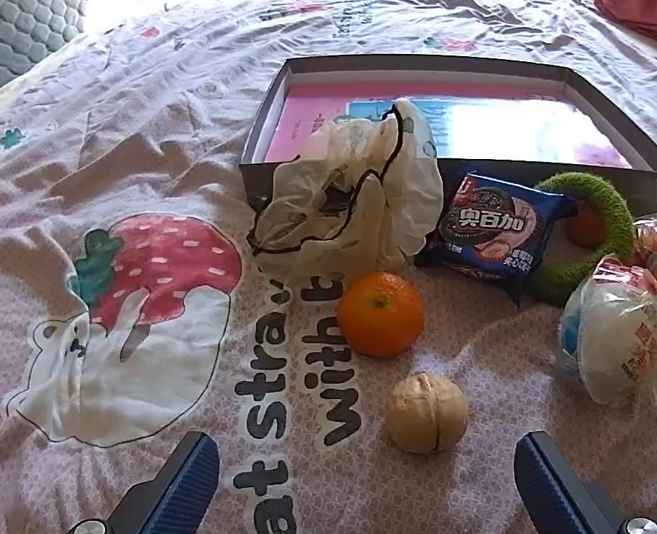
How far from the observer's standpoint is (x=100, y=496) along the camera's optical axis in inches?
6.15

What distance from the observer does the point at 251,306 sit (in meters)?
0.22

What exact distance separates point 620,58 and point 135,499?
30.65 inches

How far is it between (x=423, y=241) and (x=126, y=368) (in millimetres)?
154

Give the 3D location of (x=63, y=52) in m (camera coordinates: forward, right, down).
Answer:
(0.669, -0.502, -0.413)

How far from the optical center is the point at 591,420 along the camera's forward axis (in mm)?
161

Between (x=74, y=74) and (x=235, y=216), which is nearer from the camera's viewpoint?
(x=235, y=216)

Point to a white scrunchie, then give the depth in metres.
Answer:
[356,197], 0.205 metres

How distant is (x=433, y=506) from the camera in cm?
14.9

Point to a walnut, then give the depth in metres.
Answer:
[426, 412], 0.156 metres

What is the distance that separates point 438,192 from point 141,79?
0.41 meters

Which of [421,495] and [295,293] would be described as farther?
[295,293]

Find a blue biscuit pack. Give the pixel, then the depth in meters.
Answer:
(499, 233), 0.213 meters

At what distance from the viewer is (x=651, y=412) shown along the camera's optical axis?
15.7cm

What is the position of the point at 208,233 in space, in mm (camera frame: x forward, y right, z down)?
(252, -68, -20)

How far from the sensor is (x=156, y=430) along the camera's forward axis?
0.17 m

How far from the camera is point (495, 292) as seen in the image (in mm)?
226

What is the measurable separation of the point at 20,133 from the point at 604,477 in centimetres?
58.4

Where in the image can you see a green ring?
(604,226)

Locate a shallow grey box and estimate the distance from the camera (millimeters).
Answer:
(655,182), 244 millimeters

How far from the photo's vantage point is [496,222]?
21.6 centimetres

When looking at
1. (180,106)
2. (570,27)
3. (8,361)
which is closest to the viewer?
(8,361)
